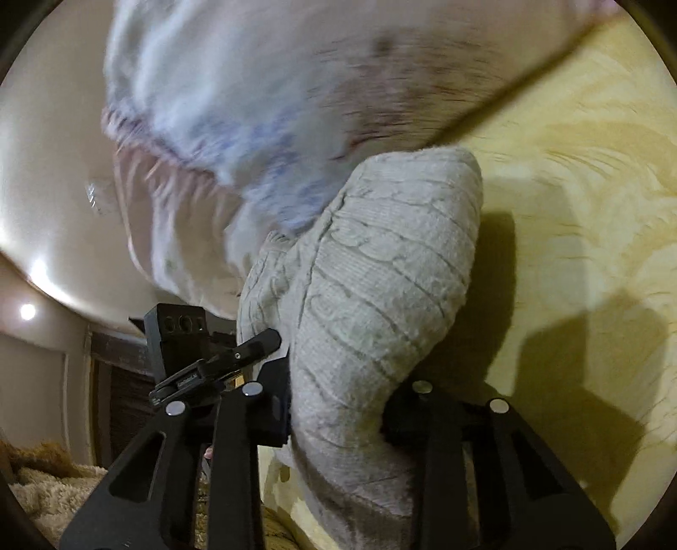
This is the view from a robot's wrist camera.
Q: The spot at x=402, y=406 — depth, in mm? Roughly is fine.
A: 76
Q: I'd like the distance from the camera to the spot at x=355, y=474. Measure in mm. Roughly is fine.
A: 61
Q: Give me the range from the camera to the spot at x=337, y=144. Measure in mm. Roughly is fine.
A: 161
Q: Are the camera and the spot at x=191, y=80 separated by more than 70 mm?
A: yes
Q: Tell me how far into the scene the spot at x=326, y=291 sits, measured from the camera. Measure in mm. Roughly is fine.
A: 88
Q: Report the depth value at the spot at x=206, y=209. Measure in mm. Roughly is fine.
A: 309
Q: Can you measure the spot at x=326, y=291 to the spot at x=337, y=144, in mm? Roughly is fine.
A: 120
